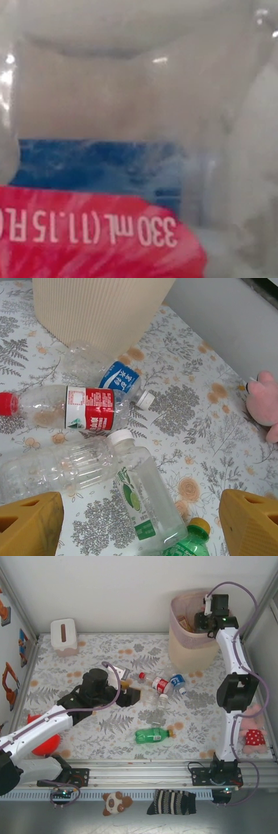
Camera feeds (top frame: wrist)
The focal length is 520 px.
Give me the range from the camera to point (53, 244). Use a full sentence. The distance from the camera to point (53, 244) is 57 mm.
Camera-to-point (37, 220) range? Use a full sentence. The depth at point (37, 220) is 58 mm.
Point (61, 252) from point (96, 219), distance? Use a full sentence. A straight line from point (61, 252) to point (96, 219) would be 6 mm long.
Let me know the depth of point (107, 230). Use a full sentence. The distance between the lens and point (107, 230) is 59 mm.
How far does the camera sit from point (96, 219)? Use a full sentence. The camera is separated from point (96, 219) by 60 mm.
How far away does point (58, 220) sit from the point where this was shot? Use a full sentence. In camera coordinates, point (58, 220) has a depth of 58 mm.
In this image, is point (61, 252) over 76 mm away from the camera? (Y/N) N
